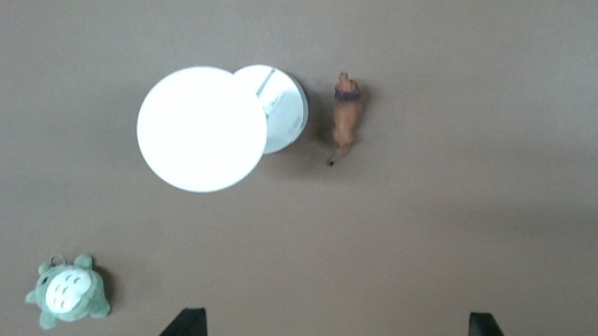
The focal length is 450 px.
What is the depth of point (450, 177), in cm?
63.2
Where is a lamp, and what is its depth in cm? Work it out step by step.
Position in the image: (208, 122)
Edges: (221, 68), (223, 188)
Span in pixels = √((223 − 221)² + (188 − 68)²) = 120 px
Physical span ≈ 11.1 cm
Distance from the camera = focal length × physical span ÷ span in pixels = 450 × 11.1 ÷ 120 = 41.6 cm
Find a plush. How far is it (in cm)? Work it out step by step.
Position in the image: (68, 294)
Edges: (26, 297), (102, 281)
Span in pixels = √((102 − 26)² + (297 − 281)²) = 78 px
Physical span ≈ 11.4 cm
Distance from the camera = focal length × physical span ÷ span in pixels = 450 × 11.4 ÷ 78 = 65.8 cm
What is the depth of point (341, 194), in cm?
64.3
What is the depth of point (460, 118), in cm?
61.9
